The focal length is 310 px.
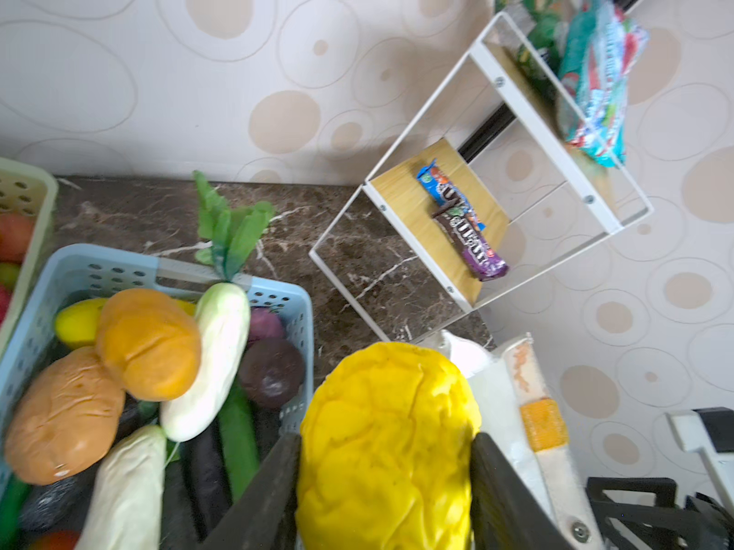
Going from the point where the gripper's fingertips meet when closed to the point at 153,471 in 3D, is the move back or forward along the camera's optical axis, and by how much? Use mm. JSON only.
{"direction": "forward", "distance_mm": 141}

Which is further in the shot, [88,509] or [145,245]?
[145,245]

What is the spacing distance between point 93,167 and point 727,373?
93.8 cm

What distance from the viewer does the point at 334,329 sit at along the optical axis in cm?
45.4

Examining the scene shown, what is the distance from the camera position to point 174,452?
27.6cm

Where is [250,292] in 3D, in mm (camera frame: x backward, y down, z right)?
(-333, 17, -122)

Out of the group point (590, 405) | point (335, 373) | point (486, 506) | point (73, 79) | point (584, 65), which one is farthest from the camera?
point (590, 405)

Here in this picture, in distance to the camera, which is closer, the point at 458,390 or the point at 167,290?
the point at 458,390

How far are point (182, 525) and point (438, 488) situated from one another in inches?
10.34

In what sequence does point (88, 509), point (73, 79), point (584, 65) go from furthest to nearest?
point (73, 79) > point (584, 65) > point (88, 509)

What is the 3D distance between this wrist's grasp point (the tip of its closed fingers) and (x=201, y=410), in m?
0.23

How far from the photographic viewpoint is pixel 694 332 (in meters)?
0.48

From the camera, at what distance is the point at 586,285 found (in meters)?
0.59

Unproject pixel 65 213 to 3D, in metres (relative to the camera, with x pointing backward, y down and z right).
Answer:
(-0.339, -0.060, -0.314)

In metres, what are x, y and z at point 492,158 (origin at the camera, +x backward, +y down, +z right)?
(-0.685, -0.248, 0.287)

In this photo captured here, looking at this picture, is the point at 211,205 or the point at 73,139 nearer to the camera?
the point at 211,205

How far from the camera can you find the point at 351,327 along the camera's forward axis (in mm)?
472

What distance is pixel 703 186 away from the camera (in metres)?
0.45

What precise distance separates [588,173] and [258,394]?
36.6cm

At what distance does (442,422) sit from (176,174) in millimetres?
475

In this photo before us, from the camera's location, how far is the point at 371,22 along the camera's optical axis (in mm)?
370

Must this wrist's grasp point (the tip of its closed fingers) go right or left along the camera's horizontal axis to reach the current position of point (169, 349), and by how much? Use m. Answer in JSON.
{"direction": "left", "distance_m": 0.145}

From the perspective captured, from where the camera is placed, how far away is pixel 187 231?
401mm

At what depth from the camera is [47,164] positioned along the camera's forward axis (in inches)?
13.81

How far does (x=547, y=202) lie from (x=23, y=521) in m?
0.78

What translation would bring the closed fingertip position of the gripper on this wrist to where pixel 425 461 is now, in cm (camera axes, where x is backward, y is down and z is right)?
(1.5, -0.6, 1.1)

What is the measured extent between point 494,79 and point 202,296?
1.094 feet
